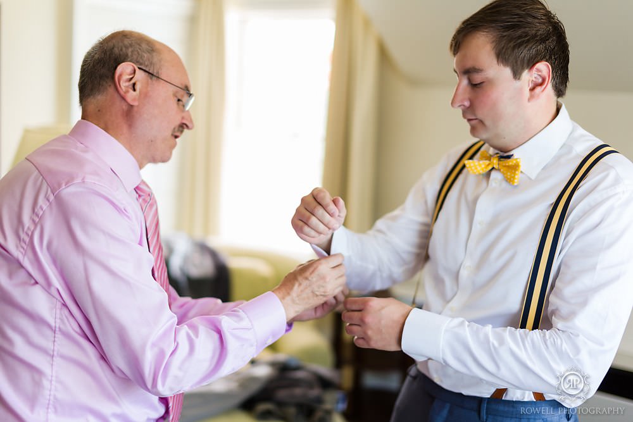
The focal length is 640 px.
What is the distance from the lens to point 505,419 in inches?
57.2

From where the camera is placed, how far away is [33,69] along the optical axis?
4328mm

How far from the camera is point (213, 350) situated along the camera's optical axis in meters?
1.39

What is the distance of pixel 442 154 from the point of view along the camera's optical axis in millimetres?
3986

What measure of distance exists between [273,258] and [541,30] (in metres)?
3.14

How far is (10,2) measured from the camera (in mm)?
4020

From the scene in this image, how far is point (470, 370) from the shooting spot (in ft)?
4.56

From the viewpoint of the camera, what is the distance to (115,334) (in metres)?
1.31

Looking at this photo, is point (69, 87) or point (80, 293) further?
point (69, 87)

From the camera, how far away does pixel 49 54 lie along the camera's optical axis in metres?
4.46

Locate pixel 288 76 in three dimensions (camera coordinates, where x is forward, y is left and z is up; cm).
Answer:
(498, 22, 104)

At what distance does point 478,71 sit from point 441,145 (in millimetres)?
2510

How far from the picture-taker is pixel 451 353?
1408 millimetres

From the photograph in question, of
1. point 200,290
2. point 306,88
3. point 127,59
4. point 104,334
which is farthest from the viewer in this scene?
point 306,88

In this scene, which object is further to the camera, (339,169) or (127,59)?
(339,169)

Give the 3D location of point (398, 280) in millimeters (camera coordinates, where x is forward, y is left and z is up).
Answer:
(1955, -250, -213)

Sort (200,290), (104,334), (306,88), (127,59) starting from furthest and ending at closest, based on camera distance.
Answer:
(306,88)
(200,290)
(127,59)
(104,334)

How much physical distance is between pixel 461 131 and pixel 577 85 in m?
1.44

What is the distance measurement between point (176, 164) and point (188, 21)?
44.4 inches

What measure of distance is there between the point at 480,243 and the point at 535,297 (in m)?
0.20

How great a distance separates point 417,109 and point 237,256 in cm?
159

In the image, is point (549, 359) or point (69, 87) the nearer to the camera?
point (549, 359)

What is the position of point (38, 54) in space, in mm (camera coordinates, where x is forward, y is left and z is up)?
(4363, 1892, 1070)
